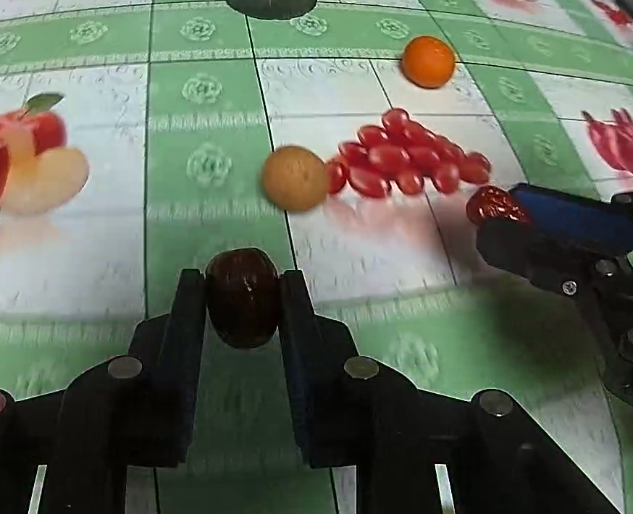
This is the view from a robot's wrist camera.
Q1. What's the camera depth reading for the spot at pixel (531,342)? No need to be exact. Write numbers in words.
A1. eighteen centimetres

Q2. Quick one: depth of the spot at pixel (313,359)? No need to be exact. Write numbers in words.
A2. nine centimetres

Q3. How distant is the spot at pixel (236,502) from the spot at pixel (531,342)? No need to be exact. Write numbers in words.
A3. fourteen centimetres

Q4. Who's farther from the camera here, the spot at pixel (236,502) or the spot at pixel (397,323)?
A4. the spot at pixel (397,323)

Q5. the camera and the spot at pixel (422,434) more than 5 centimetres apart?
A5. yes

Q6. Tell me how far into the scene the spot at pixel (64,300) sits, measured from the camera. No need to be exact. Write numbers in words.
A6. fifteen centimetres

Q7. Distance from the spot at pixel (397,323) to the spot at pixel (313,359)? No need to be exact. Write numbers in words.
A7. nine centimetres

